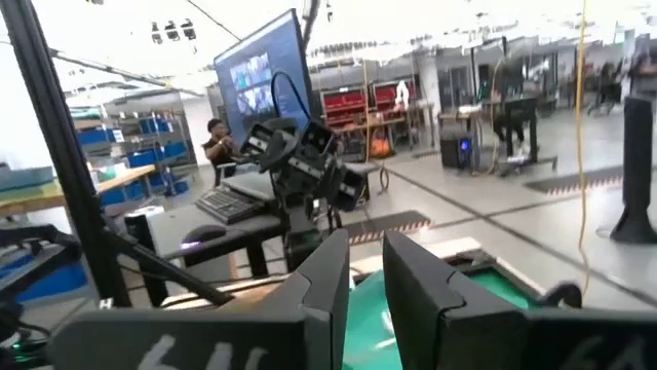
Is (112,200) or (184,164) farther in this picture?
(184,164)

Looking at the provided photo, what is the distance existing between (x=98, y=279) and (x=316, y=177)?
1.443ft

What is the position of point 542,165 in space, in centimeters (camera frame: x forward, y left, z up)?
(424.4, -270.4, 26.9)

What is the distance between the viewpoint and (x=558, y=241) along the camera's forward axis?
7.901ft

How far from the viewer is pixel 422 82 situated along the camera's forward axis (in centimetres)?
517.4

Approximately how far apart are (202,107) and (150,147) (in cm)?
93.5

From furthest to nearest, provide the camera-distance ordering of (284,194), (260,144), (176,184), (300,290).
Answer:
(176,184) → (284,194) → (260,144) → (300,290)

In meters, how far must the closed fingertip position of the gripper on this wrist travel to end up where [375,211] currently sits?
3.61

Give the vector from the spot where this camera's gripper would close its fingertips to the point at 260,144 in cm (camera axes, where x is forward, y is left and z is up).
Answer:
(37.1, 11.5, 8.0)

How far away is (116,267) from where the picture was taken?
0.59 meters

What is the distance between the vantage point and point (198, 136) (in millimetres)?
4805

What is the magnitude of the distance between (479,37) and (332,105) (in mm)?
2449

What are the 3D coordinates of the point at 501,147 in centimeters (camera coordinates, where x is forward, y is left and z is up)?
(452.0, -231.0, 53.8)

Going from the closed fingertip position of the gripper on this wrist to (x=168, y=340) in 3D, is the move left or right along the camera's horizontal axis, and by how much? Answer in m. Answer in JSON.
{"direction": "left", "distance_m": 0.028}

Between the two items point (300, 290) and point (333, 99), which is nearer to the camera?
point (300, 290)

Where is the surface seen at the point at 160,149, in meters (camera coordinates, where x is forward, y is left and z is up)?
(4.736, 2.465, 0.535)

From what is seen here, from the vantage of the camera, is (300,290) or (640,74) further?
(640,74)

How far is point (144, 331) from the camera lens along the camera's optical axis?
3.5cm

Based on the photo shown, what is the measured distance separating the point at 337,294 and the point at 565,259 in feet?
8.68

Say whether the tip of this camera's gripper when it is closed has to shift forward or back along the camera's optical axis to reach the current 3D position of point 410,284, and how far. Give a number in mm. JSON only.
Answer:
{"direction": "back", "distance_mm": 32}

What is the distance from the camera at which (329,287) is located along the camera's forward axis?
66 mm

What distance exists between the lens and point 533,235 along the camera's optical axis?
100.58 inches

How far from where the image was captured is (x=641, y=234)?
221.2cm

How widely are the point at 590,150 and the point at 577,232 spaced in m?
2.83

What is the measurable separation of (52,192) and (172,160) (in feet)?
10.48

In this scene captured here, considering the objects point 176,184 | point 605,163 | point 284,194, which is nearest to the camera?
point 284,194

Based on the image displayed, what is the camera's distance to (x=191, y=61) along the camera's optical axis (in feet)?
14.81
